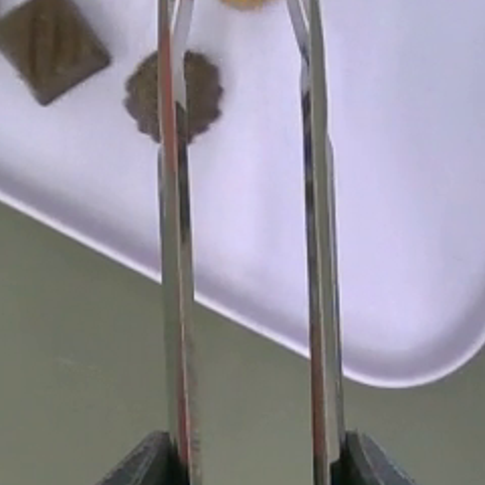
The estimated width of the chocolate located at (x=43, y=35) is 24 millimetres.
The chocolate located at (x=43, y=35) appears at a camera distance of 233 millimetres.
